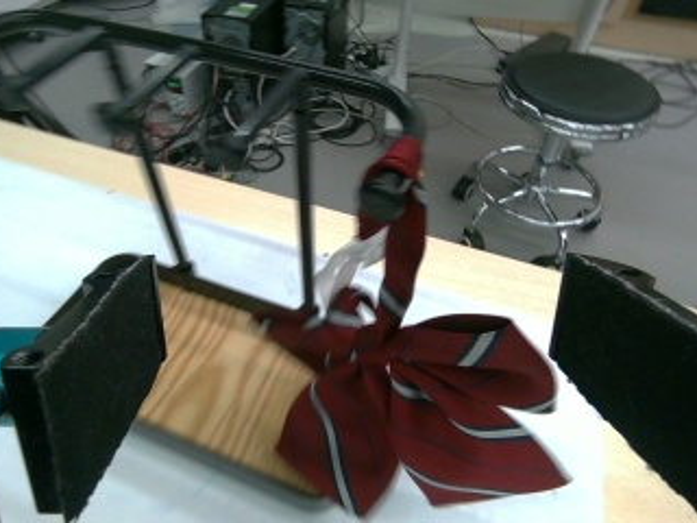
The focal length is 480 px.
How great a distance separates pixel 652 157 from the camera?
1.631 m

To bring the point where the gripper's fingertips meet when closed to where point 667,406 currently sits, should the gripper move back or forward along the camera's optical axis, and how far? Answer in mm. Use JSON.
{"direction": "back", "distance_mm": 36}

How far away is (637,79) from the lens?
1058mm

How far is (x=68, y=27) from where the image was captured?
186mm

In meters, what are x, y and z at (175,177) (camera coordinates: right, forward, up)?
(-0.168, 0.446, 0.081)

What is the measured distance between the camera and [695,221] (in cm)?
143.2

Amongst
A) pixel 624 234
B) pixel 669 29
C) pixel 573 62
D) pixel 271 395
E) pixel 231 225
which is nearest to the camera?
pixel 271 395

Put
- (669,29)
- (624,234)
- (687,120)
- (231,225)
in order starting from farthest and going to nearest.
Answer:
(669,29) > (687,120) > (624,234) > (231,225)

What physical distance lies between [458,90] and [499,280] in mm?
1637

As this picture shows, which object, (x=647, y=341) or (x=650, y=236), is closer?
(x=647, y=341)

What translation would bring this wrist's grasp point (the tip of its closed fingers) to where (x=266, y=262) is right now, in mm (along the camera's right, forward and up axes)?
(-61, 240, 6)

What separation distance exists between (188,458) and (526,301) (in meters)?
0.263

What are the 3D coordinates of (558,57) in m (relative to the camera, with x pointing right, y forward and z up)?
(0.474, 1.114, 0.463)

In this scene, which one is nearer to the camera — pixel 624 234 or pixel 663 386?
pixel 663 386

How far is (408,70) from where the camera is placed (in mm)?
1940

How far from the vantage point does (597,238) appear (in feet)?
4.477

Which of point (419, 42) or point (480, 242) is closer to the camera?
point (480, 242)

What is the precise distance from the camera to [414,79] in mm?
1896

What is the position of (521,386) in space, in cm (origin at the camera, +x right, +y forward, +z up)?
(5.7, 16.4, -4.2)

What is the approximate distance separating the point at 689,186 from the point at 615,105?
0.765 meters

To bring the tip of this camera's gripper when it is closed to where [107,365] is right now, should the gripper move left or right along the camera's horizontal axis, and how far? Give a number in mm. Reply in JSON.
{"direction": "left", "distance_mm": 37}

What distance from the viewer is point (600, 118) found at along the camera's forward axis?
3.117 feet

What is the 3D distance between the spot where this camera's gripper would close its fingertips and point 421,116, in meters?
0.068

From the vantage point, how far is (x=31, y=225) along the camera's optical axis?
36.4cm

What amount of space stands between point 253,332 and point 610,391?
9.40 inches

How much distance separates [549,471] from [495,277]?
19.5 cm

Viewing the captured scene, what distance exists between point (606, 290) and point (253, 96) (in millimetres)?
1580
